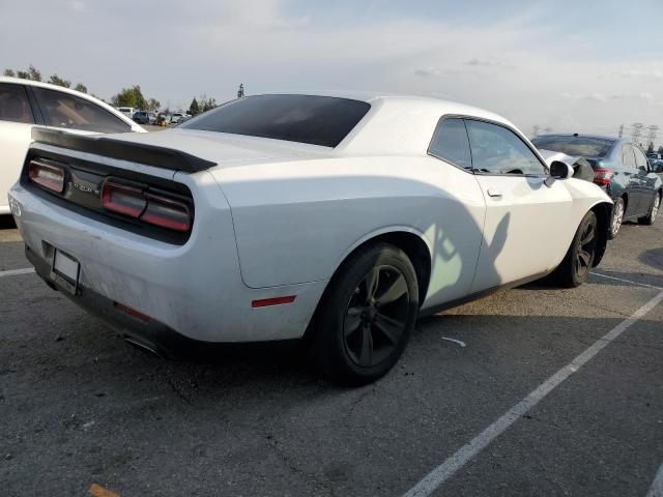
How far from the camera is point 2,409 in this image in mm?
2463

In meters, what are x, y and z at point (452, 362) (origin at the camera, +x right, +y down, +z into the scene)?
(0.72, 0.68, 3.40)

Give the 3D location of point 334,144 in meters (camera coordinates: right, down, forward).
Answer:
(0.01, -0.53, 2.90)

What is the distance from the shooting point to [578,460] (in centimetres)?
248

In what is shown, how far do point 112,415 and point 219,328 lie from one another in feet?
2.29

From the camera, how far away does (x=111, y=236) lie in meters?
2.35

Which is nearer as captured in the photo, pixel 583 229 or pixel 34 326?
pixel 34 326

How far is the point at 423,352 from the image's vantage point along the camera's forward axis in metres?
3.50

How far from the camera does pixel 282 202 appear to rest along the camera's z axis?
232 cm

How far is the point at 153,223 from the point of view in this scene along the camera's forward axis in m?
2.31

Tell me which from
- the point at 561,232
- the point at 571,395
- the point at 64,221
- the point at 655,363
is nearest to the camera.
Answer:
the point at 64,221

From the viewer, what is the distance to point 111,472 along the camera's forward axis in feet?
6.93

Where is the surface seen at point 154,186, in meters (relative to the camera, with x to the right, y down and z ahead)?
(-0.72, -0.25, 2.32)

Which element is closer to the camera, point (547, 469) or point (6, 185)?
point (547, 469)

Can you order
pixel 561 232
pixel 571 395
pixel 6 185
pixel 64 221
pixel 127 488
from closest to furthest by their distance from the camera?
pixel 127 488, pixel 64 221, pixel 571 395, pixel 561 232, pixel 6 185

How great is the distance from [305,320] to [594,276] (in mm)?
4378

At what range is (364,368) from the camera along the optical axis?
290 centimetres

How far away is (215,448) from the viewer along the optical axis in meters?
2.32

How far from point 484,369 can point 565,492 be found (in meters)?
1.13

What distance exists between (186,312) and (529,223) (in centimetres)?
259

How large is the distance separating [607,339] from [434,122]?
2.08 m

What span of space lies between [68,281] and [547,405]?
8.08 ft

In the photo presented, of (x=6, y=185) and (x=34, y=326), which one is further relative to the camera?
(x=6, y=185)
